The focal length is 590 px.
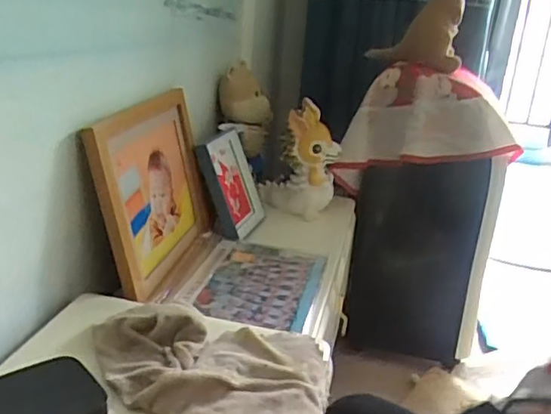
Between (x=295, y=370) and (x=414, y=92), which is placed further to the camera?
(x=414, y=92)

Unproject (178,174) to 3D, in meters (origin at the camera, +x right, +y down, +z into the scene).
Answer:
(-0.159, -0.054, 0.966)

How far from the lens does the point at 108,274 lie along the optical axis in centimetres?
80.3

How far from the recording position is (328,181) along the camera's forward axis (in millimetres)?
1248

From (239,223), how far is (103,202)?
1.229ft

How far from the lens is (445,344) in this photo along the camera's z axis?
148.2 centimetres

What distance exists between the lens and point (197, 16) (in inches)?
41.76

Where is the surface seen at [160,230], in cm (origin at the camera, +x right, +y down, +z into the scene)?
(-17.9, 3.7, 91.3)

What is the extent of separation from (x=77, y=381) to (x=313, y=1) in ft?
3.998

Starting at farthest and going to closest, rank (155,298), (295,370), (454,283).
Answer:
(454,283)
(155,298)
(295,370)

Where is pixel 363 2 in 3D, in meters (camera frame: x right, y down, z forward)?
(0.234, -0.542, 1.563)

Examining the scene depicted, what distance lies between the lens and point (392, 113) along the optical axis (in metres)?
1.236

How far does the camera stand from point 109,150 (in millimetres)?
757

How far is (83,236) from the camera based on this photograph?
77.3 centimetres

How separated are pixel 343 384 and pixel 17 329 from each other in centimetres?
80.2

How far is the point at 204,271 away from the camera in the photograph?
92.7 cm

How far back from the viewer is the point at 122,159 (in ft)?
2.672

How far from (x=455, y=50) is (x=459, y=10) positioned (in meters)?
0.092

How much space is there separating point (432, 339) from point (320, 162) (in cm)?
58.6

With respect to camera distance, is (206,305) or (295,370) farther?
(206,305)

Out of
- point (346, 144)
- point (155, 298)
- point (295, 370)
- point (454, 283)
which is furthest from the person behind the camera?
point (454, 283)

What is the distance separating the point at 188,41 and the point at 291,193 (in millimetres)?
369

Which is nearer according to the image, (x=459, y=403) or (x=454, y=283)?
(x=459, y=403)
